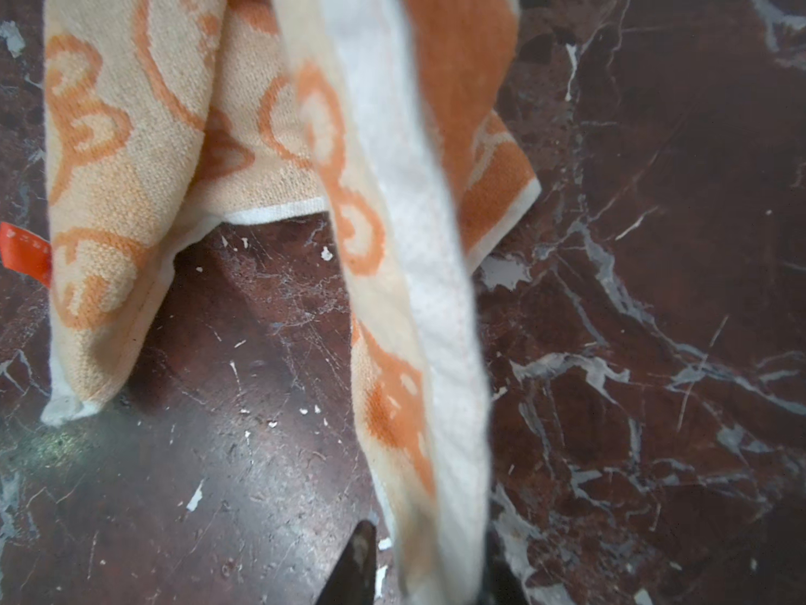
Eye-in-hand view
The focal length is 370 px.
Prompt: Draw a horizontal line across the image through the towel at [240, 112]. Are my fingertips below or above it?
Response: Below.

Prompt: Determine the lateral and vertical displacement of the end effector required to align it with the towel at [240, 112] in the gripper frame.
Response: Left: 0.070 meters / up: 0.094 meters.

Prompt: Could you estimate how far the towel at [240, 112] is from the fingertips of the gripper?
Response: 0.162 meters.

